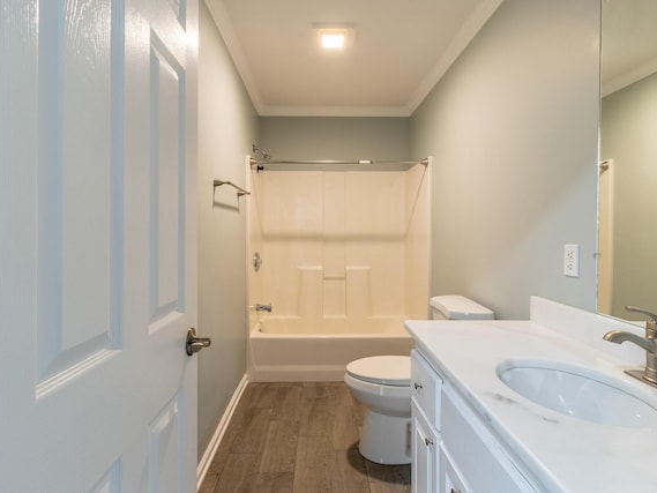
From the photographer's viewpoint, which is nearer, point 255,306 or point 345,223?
point 255,306

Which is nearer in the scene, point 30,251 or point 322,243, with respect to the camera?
point 30,251

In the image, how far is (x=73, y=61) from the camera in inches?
19.9

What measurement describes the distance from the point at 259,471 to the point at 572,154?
197cm

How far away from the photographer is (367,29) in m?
2.17

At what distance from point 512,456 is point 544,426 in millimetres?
81

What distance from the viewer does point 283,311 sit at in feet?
11.7

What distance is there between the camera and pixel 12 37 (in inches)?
15.9

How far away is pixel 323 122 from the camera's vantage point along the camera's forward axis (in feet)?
11.6

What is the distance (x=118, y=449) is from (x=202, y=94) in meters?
1.64

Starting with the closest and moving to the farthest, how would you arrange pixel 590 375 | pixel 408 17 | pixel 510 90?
pixel 590 375, pixel 510 90, pixel 408 17

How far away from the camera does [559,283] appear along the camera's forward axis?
137 centimetres

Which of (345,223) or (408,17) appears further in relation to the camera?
(345,223)

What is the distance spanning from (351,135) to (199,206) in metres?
2.18

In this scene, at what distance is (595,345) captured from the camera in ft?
3.77

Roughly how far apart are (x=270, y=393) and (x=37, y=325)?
8.16 ft

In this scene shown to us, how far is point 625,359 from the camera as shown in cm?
104

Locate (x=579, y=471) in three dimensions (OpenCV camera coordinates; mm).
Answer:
(371, 333, 538)

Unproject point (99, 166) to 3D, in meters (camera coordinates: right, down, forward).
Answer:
(-0.36, -0.13, 0.57)

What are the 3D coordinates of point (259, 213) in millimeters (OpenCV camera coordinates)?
(-655, -317, 3411)

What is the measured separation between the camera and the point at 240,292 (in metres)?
2.69

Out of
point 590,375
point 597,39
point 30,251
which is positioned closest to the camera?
point 30,251

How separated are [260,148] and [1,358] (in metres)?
3.25
